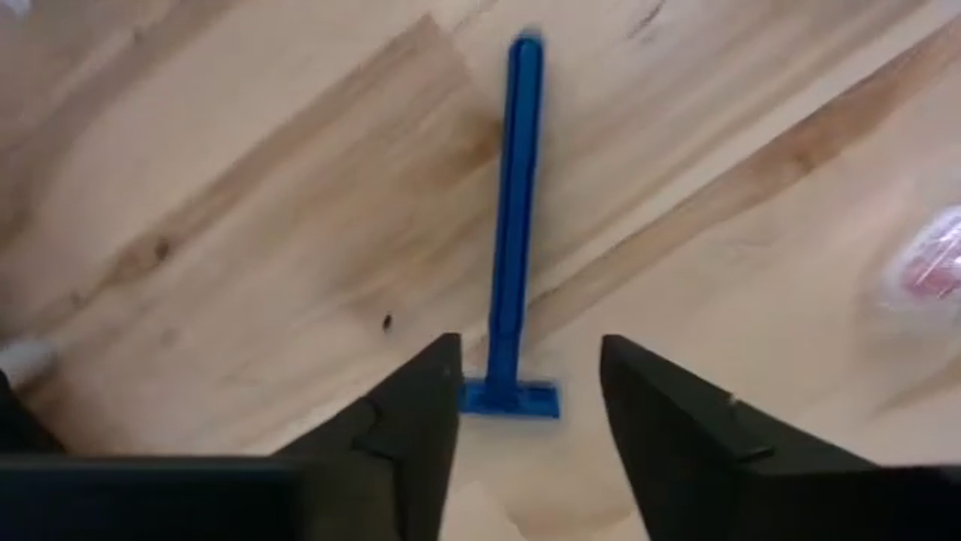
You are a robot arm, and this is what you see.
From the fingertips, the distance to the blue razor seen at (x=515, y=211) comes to 0.05 meters.
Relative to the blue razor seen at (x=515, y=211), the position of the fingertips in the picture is lower.
